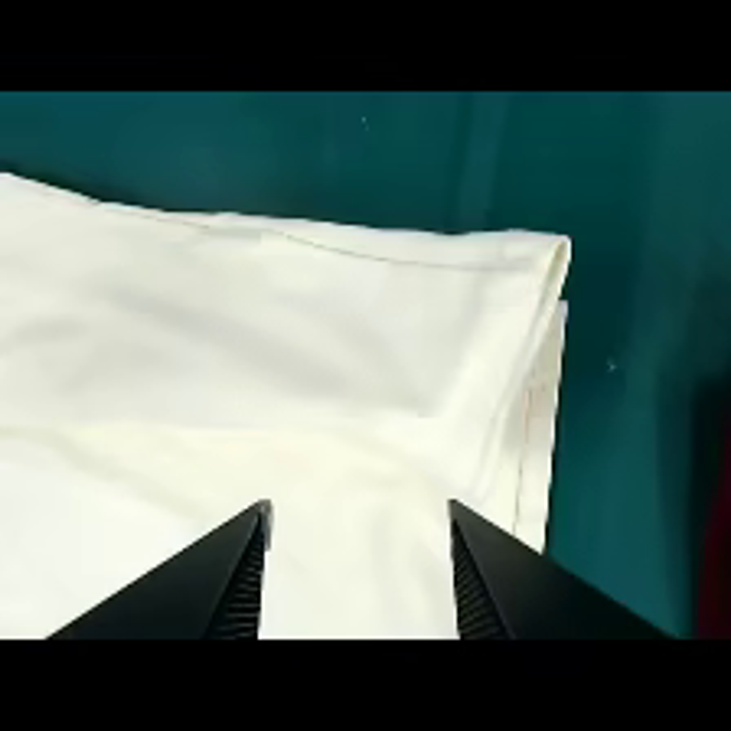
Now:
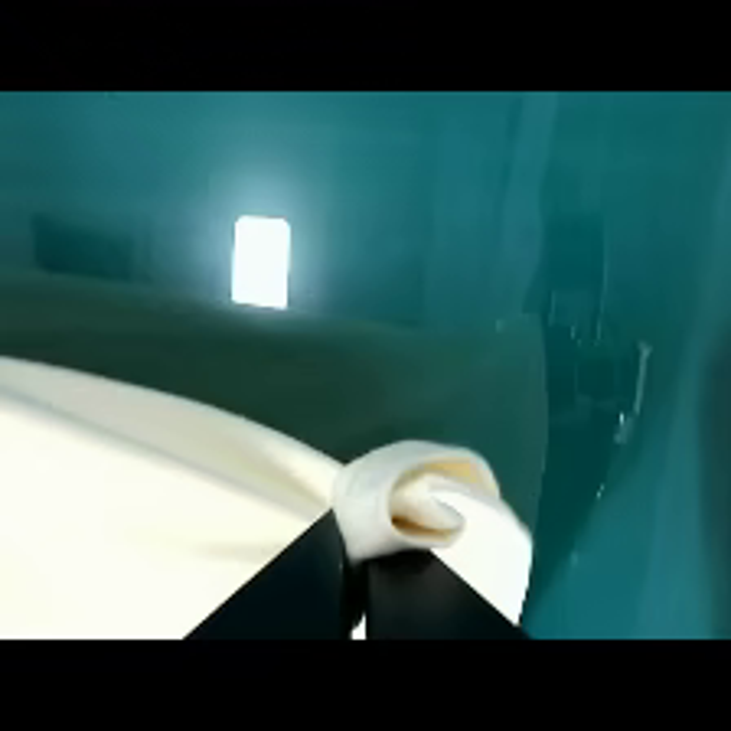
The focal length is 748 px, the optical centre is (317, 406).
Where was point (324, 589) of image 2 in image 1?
on the gripper
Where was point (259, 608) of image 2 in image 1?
on the gripper
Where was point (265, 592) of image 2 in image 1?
on the gripper
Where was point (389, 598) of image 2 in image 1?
on the gripper
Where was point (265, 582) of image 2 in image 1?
on the gripper
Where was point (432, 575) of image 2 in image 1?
on the gripper
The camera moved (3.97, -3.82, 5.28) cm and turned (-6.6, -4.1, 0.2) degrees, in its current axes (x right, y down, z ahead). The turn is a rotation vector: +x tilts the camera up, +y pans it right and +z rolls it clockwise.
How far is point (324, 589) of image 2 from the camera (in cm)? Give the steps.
Same point in image 1: it moves with the camera, so can't triangulate
Estimated depth ≈ 12.0 cm
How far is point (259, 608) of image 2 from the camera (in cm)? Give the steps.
Same point in image 1: it moves with the camera, so can't triangulate
Estimated depth ≈ 11.3 cm
